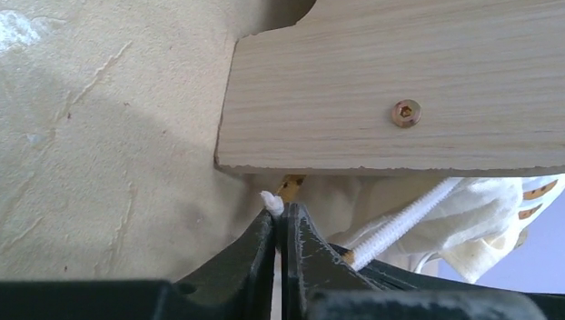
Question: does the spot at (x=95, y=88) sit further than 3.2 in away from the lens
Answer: Yep.

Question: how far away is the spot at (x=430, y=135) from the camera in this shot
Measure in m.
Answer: 0.145 m.

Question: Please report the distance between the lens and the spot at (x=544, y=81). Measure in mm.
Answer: 129 mm.

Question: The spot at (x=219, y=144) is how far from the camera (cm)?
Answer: 20.0 cm.

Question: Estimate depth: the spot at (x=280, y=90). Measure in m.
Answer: 0.189 m.

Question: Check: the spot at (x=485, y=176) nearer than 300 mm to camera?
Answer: Yep.

